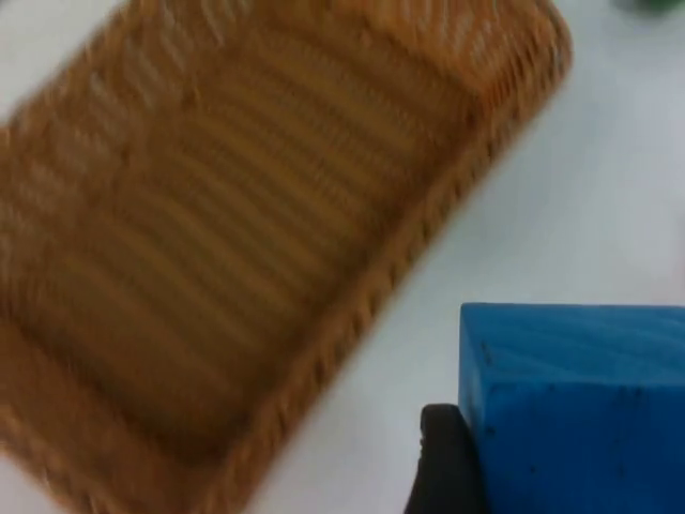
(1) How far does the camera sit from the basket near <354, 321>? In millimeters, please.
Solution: 263
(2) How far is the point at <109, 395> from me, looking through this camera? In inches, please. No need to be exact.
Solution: 12
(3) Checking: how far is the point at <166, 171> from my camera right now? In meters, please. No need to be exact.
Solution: 0.34
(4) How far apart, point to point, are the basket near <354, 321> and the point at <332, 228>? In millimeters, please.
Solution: 77
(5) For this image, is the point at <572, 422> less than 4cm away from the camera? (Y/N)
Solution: N
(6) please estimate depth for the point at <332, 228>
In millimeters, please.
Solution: 328
